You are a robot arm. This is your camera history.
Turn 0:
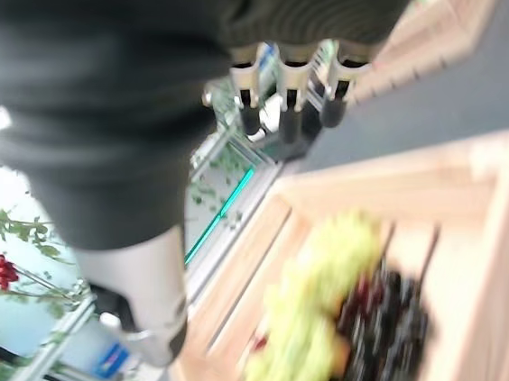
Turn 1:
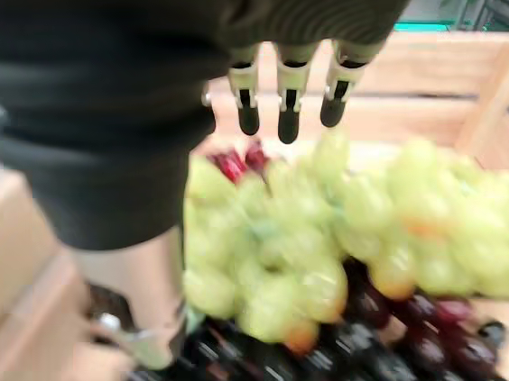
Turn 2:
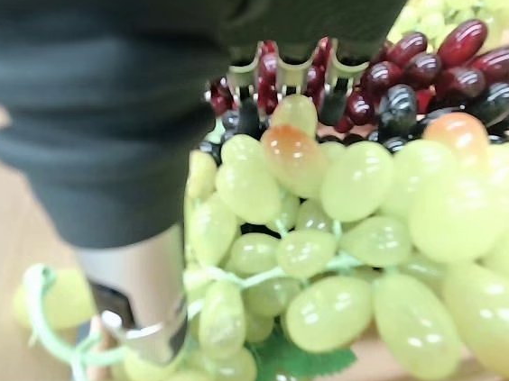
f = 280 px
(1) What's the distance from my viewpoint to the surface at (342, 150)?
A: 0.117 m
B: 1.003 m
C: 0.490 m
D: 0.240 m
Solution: A
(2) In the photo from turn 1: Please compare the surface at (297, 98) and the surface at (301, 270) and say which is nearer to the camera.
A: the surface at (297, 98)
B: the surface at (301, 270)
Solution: B
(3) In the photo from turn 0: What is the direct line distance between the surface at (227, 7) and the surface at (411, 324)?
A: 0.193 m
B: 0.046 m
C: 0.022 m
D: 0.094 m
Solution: A
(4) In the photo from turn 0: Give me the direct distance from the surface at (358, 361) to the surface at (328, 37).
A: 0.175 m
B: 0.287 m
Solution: A
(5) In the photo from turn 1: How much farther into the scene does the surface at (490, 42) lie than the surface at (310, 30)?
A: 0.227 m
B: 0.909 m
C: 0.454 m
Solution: A
